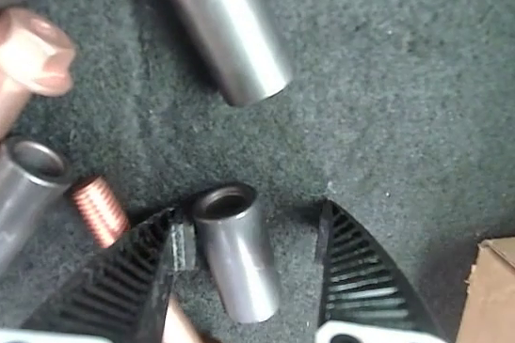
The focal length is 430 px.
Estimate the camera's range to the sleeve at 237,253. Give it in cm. About 12.5 cm.
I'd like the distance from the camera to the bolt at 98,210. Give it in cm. About 11.8 cm.
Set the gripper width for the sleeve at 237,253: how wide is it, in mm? About 20 mm.
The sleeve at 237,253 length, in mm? About 44 mm.
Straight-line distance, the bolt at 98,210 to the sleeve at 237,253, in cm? About 4.2 cm.
